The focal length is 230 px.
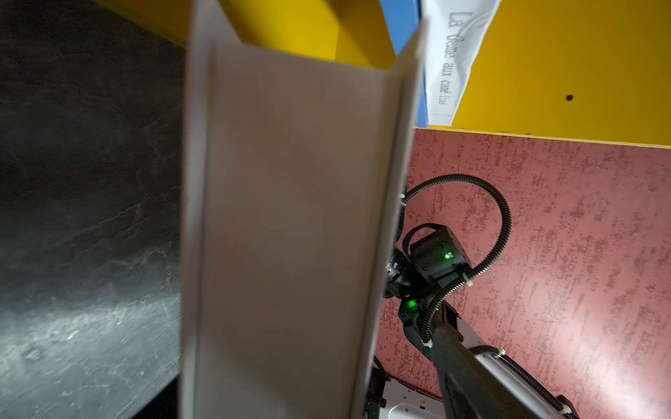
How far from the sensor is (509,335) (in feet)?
2.007

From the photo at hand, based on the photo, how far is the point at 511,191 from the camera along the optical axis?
0.557m

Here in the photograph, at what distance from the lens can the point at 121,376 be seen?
0.497 feet

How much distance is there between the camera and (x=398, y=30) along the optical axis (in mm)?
95

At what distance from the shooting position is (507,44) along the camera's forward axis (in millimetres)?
244

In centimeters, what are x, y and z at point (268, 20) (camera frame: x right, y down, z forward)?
(-5.4, -14.8, 19.8)

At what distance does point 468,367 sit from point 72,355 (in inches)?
7.57

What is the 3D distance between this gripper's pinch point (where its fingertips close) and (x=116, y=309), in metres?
0.139

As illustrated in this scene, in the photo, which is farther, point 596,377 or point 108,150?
point 596,377

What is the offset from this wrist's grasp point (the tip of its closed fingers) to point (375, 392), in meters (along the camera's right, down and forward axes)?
(0.075, 0.251, 0.316)

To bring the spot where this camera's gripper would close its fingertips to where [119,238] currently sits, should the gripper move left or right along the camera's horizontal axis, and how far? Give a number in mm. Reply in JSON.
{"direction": "left", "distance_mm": 124}

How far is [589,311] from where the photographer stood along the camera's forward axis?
539 mm

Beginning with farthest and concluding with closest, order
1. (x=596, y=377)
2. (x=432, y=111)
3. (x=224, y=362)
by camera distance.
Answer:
1. (x=596, y=377)
2. (x=432, y=111)
3. (x=224, y=362)

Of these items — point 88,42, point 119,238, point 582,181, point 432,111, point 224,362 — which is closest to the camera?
point 224,362

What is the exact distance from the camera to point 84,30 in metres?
0.109

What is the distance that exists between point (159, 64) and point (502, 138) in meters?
0.645

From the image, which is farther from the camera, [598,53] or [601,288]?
[601,288]

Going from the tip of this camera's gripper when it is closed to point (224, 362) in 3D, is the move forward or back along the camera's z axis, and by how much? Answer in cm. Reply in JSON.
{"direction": "back", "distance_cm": 4.0}

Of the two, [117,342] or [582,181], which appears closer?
[117,342]

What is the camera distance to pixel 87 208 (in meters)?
0.122

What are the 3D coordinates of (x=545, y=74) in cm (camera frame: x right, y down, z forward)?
(21.4, -12.5, 23.6)

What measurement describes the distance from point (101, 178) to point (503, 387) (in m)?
0.190

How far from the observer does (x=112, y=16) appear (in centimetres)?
11.7

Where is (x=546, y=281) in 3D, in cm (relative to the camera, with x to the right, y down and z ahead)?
(50.8, 16.4, 56.0)

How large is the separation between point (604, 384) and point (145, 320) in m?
0.917

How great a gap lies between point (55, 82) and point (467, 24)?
0.175 m

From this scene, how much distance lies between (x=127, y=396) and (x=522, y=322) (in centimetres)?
77.3
